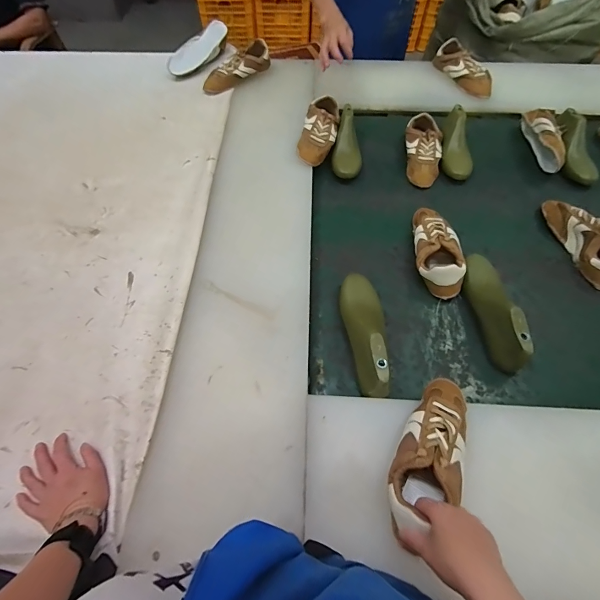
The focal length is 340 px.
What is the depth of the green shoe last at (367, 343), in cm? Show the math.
Edges: (351, 273), (382, 398)
Actual size across the line of sight ≈ 23.3 cm
Apparent size = √((382 - 351)² + (398 - 273)²) = 129 px
Depth = focal length × actual size / apparent size = 340 × 23.3 / 129 = 61.4 cm
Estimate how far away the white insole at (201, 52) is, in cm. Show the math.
Edges: (170, 74), (227, 28)
Actual size across the line of sight ≈ 23.2 cm
Apparent size = √((227 - 170)² + (74 - 28)²) = 73 px
Depth = focal length × actual size / apparent size = 340 × 23.2 / 73 = 108.1 cm
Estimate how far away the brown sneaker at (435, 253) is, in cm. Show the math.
Edges: (423, 207), (451, 298)
Actual size across the line of sight ≈ 20.2 cm
Apparent size = √((451 - 423)² + (298 - 207)²) = 95 px
Depth = focal length × actual size / apparent size = 340 × 20.2 / 95 = 72.3 cm
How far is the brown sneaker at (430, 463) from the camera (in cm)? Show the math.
Edges: (434, 379), (424, 532)
Actual size across the line of sight ≈ 21.3 cm
Apparent size = √((434 - 424)² + (532 - 379)²) = 153 px
Depth = focal length × actual size / apparent size = 340 × 21.3 / 153 = 47.3 cm
